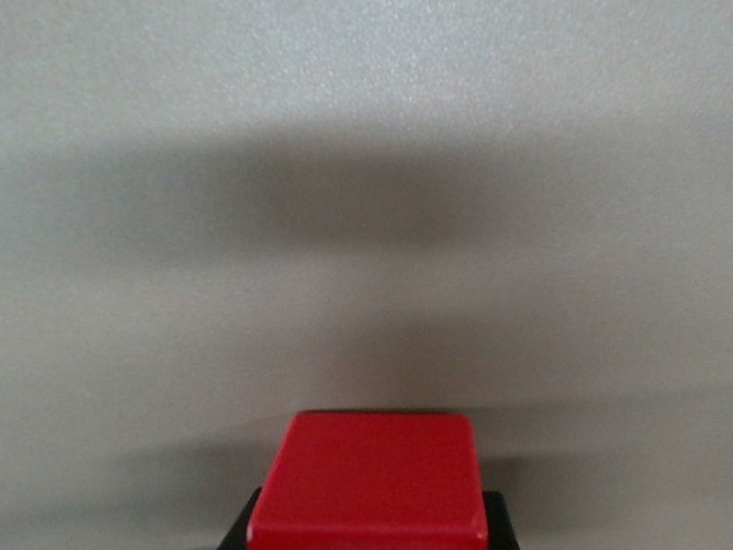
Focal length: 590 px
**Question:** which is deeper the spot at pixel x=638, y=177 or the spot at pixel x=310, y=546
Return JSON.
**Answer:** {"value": "spot at pixel x=638, y=177"}

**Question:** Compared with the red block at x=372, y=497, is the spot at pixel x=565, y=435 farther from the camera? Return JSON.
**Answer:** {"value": true}

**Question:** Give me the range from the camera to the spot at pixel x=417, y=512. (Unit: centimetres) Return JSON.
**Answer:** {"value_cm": 12.0}

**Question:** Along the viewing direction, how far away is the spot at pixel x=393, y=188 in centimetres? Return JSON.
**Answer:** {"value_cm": 14.2}

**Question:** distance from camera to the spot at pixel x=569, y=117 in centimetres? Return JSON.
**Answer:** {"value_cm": 13.6}

